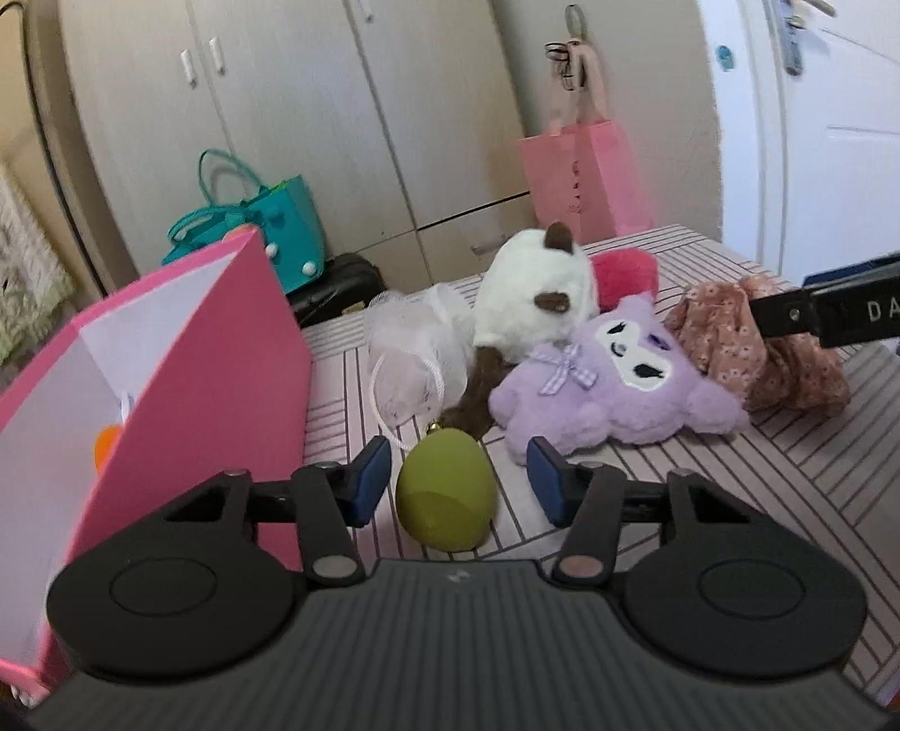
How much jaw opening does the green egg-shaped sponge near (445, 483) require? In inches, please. 1.6 inches
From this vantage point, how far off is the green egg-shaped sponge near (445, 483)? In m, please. 0.150 metres
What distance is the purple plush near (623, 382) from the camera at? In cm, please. 17.4 centimetres
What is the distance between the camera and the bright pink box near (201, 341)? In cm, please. 14.7 centimetres
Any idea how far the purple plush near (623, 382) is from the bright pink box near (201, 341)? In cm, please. 17.8 centimetres
